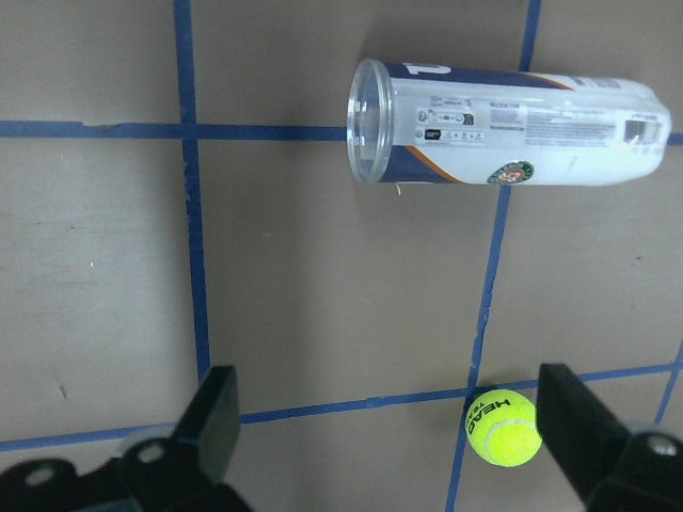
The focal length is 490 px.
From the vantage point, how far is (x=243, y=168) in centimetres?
31.4

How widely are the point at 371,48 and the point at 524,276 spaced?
221 mm

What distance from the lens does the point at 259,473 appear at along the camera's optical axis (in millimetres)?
401

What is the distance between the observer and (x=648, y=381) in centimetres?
50.3

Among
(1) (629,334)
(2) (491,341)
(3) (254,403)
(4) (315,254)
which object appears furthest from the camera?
(1) (629,334)

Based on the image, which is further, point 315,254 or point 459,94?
point 315,254

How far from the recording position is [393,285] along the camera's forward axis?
37.6 centimetres

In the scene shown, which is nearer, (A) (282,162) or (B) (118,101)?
(B) (118,101)

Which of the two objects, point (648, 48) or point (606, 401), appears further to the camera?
point (606, 401)

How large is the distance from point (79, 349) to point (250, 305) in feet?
0.372

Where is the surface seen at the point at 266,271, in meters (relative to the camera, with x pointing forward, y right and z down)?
(0.342, -0.054, 0.009)

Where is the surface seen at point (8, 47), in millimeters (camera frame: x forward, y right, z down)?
(258, -176, -110)

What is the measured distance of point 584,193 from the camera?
39.8 cm

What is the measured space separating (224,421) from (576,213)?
14.30 inches

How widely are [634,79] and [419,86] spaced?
0.213 metres

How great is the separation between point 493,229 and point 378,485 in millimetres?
248

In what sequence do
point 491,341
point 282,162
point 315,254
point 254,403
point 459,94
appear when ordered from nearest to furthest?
1. point 459,94
2. point 282,162
3. point 315,254
4. point 254,403
5. point 491,341

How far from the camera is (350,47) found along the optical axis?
0.307m

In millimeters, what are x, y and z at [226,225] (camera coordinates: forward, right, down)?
(323, -77, -21)

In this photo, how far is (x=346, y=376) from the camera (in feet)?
1.287

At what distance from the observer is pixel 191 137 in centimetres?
29.9

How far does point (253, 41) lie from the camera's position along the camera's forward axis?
29.0cm

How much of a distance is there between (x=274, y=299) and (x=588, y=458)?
262 millimetres
